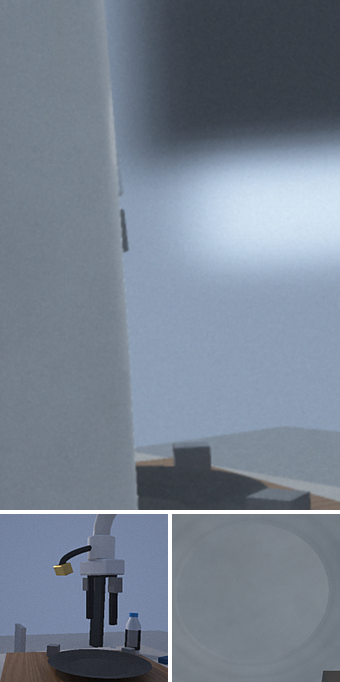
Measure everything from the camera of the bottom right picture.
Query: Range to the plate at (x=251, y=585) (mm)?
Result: 248 mm
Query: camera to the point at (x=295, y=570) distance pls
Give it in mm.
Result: 244 mm
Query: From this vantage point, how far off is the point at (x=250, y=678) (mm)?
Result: 293 mm
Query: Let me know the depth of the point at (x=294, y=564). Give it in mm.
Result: 241 mm
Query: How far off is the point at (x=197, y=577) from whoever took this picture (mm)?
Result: 239 mm
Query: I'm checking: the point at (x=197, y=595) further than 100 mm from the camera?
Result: yes
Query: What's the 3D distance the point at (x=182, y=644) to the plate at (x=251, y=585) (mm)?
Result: 97 mm
